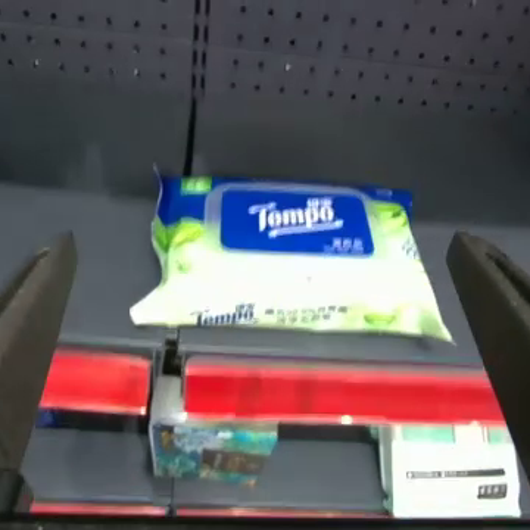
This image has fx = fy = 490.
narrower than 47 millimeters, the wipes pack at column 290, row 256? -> No
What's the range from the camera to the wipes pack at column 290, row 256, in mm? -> That's 300 millimeters.
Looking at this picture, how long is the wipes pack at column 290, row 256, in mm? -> 174 millimeters.
